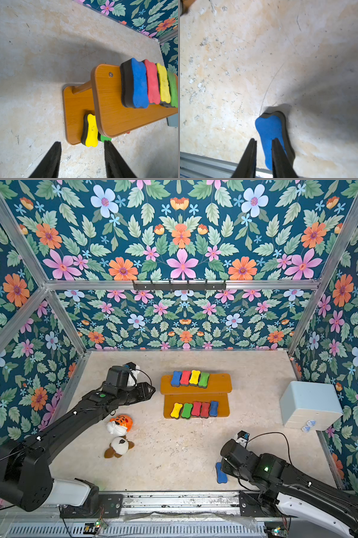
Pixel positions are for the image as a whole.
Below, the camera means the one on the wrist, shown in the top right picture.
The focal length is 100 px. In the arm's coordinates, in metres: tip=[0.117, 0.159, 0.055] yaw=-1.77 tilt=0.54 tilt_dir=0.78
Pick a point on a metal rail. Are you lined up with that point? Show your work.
Metal rail: at (206, 162)
Going straight down, the gripper lands at: (272, 126)
Offset right in the image ~ -0.165 m
Offset up in the image ~ -0.136 m
Image right, in the arm's axes = (cos(yaw), sin(yaw)) = (cos(-1.77), sin(-1.77)) = (-0.198, -0.980)
Image up, in the arm's axes = (-sin(yaw), cos(yaw)) = (0.980, -0.198)
Move = offset right * image right + offset up * image up = -0.165 * (-0.198, -0.980) + (-0.136) * (0.980, -0.198) = (-0.101, 0.189) m
New position = tip + move = (0.117, 0.159) + (-0.101, 0.189) = (0.016, 0.348) m
Length of the move = sqrt((-0.101)**2 + 0.189**2) = 0.214 m
Lined up (within 0.02 m)? 0.214 >= 0.02, so no
